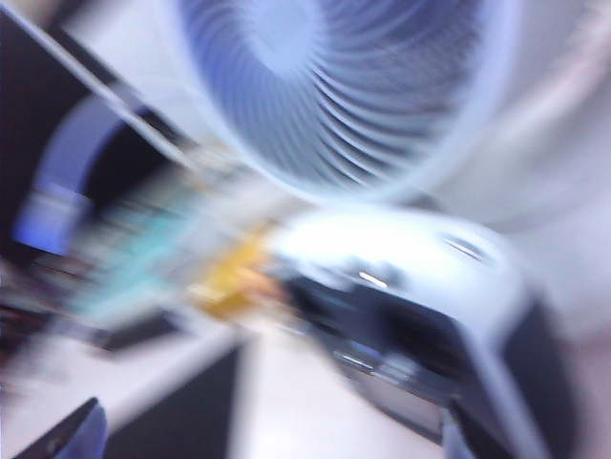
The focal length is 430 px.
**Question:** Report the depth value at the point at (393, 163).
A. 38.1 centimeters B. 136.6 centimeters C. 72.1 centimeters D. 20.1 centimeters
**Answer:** D

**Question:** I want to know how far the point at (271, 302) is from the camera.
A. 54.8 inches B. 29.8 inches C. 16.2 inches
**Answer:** C

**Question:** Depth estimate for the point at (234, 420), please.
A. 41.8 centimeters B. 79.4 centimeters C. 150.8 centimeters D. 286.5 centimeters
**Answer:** A

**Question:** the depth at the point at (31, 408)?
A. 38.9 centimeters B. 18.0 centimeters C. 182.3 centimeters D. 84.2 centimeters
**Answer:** D

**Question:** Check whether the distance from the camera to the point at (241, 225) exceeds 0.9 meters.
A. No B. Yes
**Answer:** A

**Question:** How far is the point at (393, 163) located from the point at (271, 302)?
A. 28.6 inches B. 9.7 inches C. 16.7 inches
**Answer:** B

